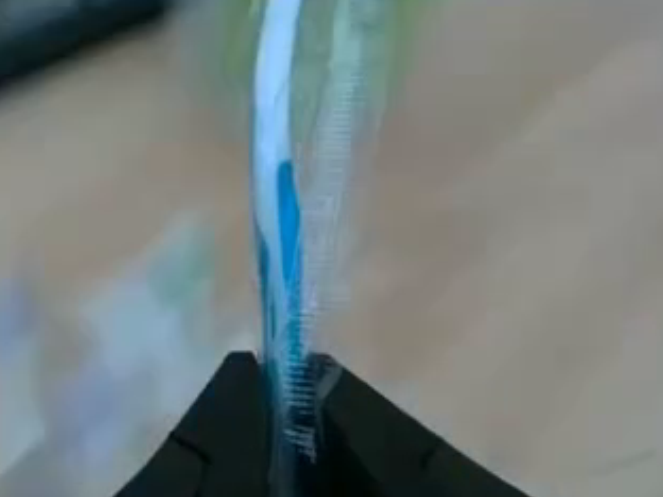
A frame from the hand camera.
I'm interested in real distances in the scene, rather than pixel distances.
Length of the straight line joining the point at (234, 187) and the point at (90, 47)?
Approx. 11cm
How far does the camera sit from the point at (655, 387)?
Approx. 30cm
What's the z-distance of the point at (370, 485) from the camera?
Approx. 7cm
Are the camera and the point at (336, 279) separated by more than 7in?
Yes
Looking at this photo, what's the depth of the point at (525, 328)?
Approx. 30cm
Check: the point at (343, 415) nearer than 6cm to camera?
No
